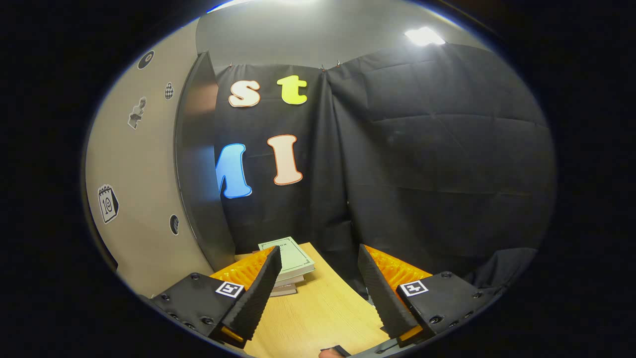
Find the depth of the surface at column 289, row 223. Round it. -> about 0.85 meters
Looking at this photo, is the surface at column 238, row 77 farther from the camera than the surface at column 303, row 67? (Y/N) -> N
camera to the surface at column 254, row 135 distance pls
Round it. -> about 0.75 meters
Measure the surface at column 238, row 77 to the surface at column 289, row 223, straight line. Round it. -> about 1.07 meters
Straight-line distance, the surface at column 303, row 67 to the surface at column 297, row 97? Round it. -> about 0.34 meters
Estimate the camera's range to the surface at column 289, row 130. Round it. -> about 0.83 meters
